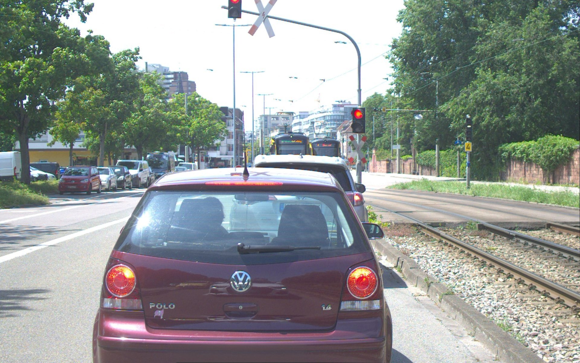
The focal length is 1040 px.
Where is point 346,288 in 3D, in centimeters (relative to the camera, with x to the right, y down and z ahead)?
(30, 56, 528)

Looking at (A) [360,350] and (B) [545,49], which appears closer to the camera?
(A) [360,350]

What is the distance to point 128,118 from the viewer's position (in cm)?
7293

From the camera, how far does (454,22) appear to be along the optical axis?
7125 centimetres

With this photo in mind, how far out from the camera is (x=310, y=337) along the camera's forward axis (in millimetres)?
5171

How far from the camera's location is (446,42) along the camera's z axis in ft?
236

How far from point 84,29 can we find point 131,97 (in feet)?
75.7

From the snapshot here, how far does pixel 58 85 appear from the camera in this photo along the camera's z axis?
155ft

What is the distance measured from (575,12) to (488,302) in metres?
63.4

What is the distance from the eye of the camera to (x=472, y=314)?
9972mm

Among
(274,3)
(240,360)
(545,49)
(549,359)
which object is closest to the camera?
(240,360)

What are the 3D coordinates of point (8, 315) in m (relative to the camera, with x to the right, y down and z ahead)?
(-2.75, 1.35, 10.20)

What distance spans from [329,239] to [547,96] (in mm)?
66092

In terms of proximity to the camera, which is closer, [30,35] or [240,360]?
[240,360]

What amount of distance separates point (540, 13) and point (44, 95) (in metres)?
32.1

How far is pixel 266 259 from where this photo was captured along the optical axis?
17.2 feet

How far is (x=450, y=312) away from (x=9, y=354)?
16.2ft

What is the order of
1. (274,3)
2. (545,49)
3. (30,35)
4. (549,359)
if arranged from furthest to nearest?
(545,49)
(30,35)
(274,3)
(549,359)

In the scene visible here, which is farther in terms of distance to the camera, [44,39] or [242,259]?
[44,39]

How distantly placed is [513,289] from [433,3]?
60.7 metres

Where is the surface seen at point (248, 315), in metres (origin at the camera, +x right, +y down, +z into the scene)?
(-0.20, 0.69, 5.22)

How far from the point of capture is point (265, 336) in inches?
205

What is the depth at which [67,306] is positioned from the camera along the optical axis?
10827mm
